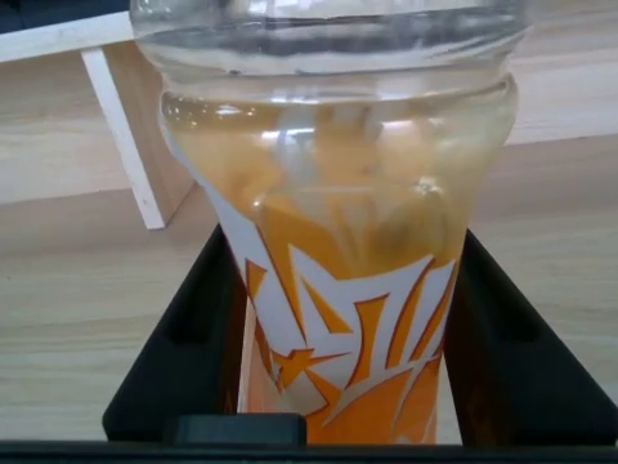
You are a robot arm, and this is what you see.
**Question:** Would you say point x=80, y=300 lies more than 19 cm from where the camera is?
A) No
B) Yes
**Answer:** B) Yes

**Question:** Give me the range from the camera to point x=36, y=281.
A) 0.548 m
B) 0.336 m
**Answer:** B) 0.336 m

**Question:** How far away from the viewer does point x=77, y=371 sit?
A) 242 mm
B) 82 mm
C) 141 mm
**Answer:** A) 242 mm

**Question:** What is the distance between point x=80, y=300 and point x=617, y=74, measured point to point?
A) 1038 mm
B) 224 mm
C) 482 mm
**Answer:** C) 482 mm

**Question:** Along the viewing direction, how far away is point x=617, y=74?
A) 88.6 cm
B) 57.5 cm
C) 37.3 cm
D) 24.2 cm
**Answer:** C) 37.3 cm

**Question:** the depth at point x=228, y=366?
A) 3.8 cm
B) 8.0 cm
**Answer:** B) 8.0 cm

